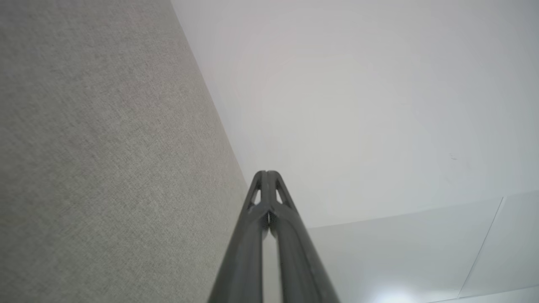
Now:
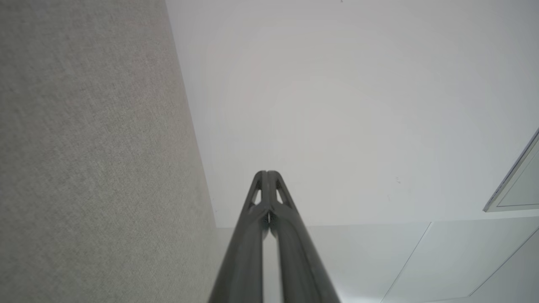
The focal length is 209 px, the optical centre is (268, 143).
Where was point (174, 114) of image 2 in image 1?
[211, 134]
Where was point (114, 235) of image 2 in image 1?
[179, 247]
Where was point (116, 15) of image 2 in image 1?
[150, 62]
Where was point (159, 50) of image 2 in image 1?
[189, 81]
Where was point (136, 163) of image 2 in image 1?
[187, 182]
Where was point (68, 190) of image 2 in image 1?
[139, 213]
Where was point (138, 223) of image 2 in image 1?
[197, 235]
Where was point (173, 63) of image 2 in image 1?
[202, 89]
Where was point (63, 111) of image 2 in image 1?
[125, 150]
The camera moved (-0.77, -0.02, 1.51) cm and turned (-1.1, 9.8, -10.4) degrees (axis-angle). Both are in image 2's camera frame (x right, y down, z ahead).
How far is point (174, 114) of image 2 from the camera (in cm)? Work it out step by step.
Same point in image 1: (211, 134)
Lens distortion: small
With the camera's turn undone = (211, 134) rotated by (1.1, -9.8, 10.4) degrees = (174, 115)
Parallax in y = 115 - 114 = 1 px, too small to triangulate
Depth by eye ≈ 32.0 cm
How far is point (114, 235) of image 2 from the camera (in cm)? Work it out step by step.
Same point in image 1: (179, 247)
Lens distortion: small
With the camera's turn undone = (179, 247) rotated by (1.1, -9.8, 10.4) degrees = (115, 230)
Parallax in y = 230 - 235 = -5 px, too small to triangulate
Depth by eye ≈ 18.8 cm
